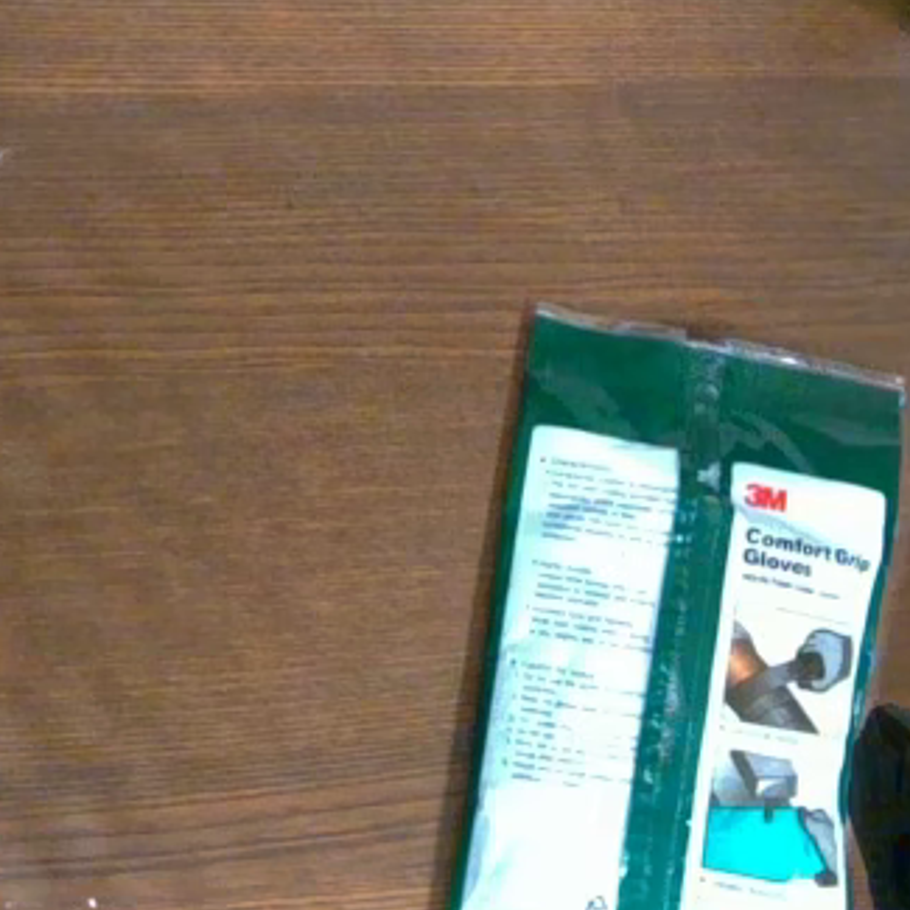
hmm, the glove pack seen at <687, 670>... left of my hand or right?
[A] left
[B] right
B
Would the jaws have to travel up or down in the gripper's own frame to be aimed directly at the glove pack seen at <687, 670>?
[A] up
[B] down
B
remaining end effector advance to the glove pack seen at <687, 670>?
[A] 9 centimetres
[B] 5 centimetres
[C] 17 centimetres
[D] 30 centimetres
C
